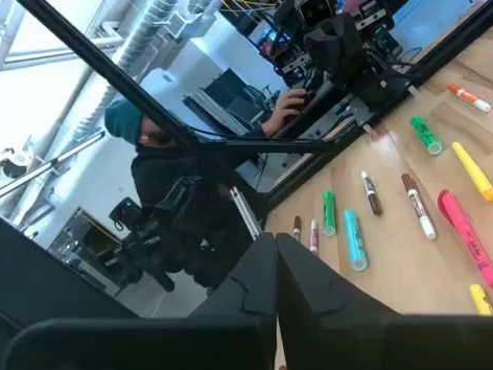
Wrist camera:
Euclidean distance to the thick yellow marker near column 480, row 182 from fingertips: 12.5 inches
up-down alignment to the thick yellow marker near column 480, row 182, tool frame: 2.1 inches down
